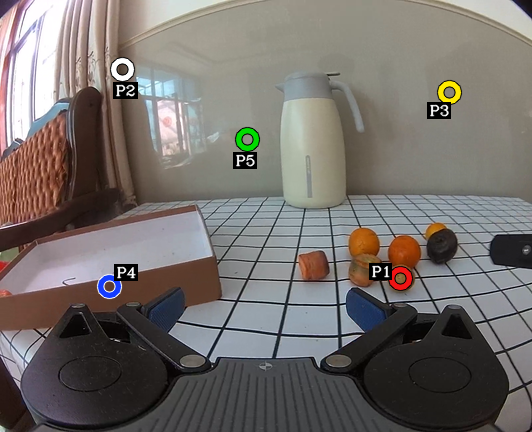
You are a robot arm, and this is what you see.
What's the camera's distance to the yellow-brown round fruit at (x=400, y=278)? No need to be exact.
20cm, roughly.
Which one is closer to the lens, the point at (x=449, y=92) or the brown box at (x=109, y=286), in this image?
That's the brown box at (x=109, y=286).
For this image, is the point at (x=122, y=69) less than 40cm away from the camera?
Nope
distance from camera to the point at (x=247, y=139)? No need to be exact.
Roughly 59cm from the viewpoint.
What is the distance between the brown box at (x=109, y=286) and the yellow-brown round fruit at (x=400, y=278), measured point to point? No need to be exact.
They're about 26cm apart.
